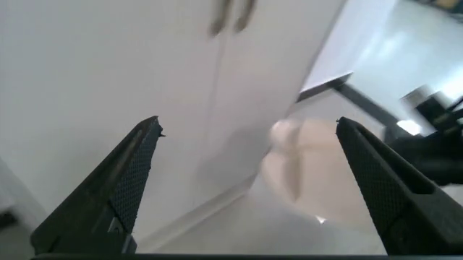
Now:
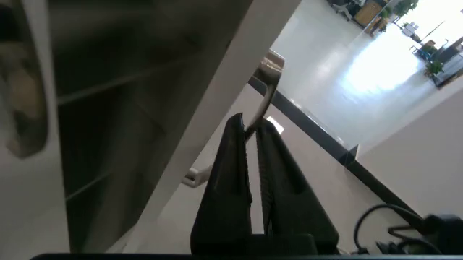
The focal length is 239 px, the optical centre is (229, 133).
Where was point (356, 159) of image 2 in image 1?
out of view
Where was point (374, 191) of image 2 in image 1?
out of view
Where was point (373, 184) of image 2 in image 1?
out of view
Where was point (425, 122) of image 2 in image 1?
out of view
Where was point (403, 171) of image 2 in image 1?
out of view
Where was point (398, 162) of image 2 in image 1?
out of view
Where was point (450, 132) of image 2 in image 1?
out of view
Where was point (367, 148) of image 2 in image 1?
out of view
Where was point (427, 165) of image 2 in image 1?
out of view
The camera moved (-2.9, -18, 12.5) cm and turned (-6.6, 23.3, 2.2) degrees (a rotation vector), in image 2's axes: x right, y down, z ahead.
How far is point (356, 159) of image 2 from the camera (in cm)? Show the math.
Match in image 1: out of view, so can't triangulate
Depth ≈ 146.1 cm
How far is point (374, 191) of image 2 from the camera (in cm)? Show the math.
Match in image 1: out of view, so can't triangulate
Depth ≈ 145.6 cm
